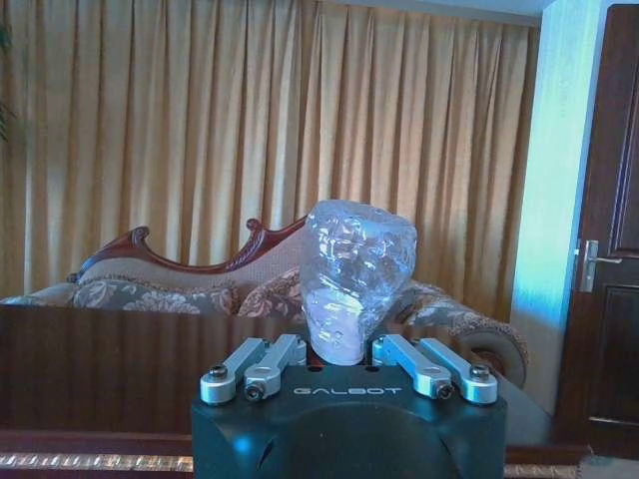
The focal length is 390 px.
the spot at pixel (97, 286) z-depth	171 centimetres
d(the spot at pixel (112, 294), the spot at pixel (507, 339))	157 centimetres
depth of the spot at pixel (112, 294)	170 centimetres
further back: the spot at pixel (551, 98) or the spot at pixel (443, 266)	the spot at pixel (443, 266)
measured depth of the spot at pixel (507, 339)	124 centimetres
